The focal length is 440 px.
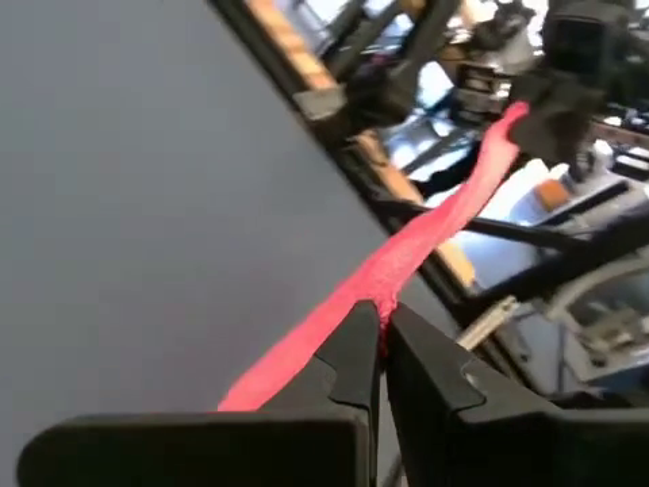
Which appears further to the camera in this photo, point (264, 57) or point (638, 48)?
point (264, 57)

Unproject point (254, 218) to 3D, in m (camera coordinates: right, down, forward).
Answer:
(-0.085, -0.031, 0.543)

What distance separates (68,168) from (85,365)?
0.626ft

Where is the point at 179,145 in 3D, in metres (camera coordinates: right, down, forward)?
(-0.171, -0.116, 0.525)

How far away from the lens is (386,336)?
3.69 inches

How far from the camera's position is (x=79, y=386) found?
1.095 ft

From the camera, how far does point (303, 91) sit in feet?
2.45

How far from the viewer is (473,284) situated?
725mm

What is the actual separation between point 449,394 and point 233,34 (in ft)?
2.60

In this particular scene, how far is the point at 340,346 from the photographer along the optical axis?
0.08 meters

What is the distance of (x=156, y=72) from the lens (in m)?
0.56

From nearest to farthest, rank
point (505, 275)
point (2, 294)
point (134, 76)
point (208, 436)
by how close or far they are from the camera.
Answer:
point (208, 436), point (2, 294), point (134, 76), point (505, 275)

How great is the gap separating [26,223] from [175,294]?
13.4 cm

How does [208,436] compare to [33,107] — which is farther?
[33,107]

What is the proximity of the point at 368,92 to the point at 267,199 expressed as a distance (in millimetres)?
223

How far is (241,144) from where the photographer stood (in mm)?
602

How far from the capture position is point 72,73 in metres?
0.48
